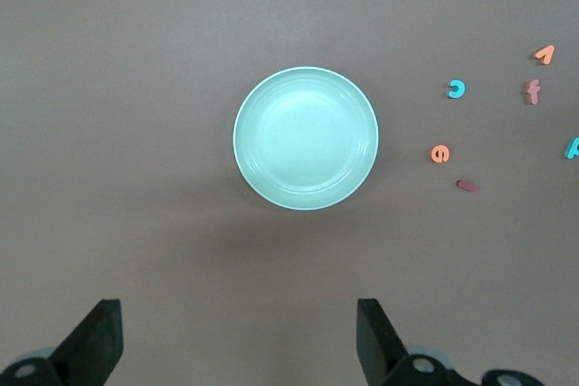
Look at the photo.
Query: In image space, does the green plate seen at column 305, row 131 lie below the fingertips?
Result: no
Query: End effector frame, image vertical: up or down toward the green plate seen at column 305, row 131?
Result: up
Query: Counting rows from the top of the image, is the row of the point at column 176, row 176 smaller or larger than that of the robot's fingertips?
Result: smaller
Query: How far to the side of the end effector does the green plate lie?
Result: right by 6.5 centimeters
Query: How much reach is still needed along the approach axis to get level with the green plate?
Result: 40.5 centimeters
